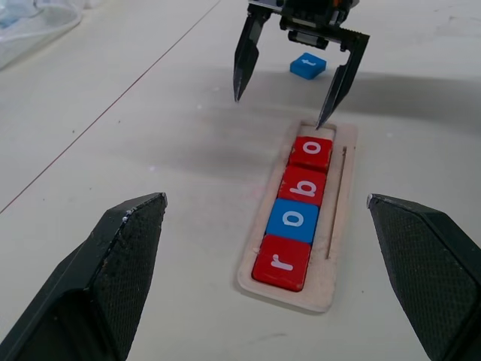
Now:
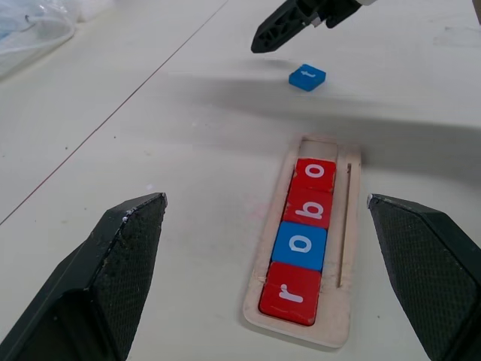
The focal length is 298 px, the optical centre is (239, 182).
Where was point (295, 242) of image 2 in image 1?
[288, 217]
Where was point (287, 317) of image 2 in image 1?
[277, 283]
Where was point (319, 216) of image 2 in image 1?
[312, 194]
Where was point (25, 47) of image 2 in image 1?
[35, 33]
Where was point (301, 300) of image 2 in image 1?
[290, 268]
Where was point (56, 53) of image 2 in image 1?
[64, 39]
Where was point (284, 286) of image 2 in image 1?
[276, 256]
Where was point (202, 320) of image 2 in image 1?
[199, 285]
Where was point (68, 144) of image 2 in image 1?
[75, 125]
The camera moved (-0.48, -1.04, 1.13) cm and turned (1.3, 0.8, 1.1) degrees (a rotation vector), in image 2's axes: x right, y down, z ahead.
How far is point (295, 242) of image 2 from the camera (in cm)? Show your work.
Same point in image 1: (288, 217)
Lens distortion: small
Without the rotation = (288, 217) rotated by (-1.3, -0.8, -1.1) degrees = (285, 223)
Disparity in y = 223 - 242 = -19 px
Pixels from centre = 223 - 182 = 41 px
Depth = (focal length × move down - pixels from centre × move ahead) / disparity = (298 × (-1.04) - 41 × 1.13) / (-19) = (-309.92 - 46.33) / (-19) = -356.25 / (-19) = 18.8 cm
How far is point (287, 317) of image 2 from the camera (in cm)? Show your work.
Same point in image 1: (277, 283)
Lens distortion: small
Without the rotation = (277, 283) rotated by (-1.3, -0.8, -1.1) degrees = (275, 290)
Disparity in y = 290 - 317 = -27 px
Pixels from centre = 290 - 182 = 108 px
Depth = (focal length × move down - pixels from centre × move ahead) / disparity = (298 × (-1.04) - 108 × 1.13) / (-27) = (-309.92 - 122.04) / (-27) = -431.96 / (-27) = 16.0 cm
